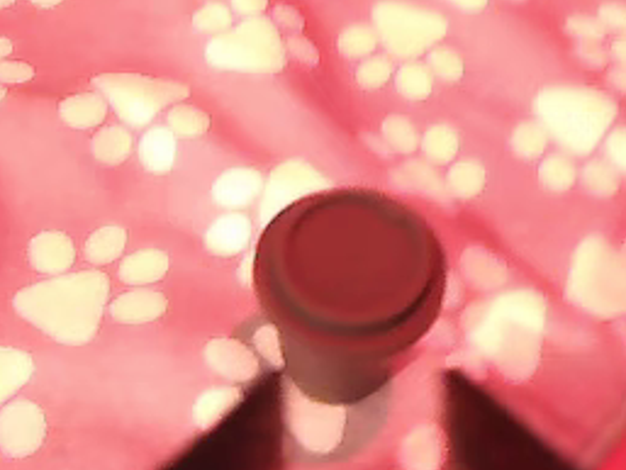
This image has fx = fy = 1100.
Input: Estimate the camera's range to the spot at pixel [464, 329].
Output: 9.5 in
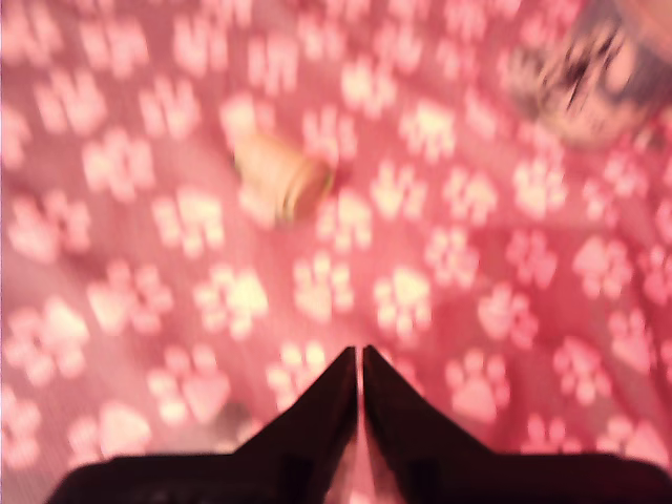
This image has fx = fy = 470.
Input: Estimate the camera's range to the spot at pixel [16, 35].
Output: 9.7 in
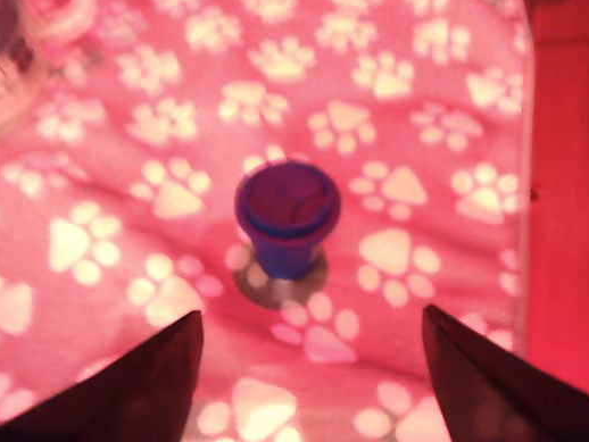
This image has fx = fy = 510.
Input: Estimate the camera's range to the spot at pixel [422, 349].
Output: 7.3 in
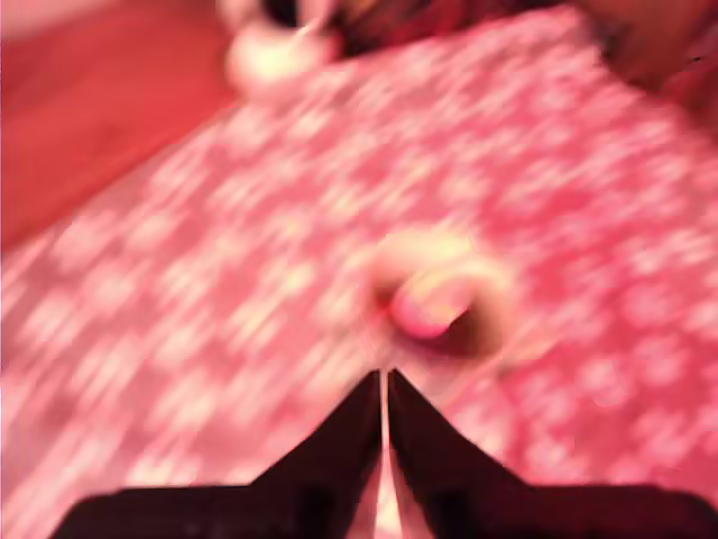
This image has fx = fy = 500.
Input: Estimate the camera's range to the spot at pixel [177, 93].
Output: 17.0 in
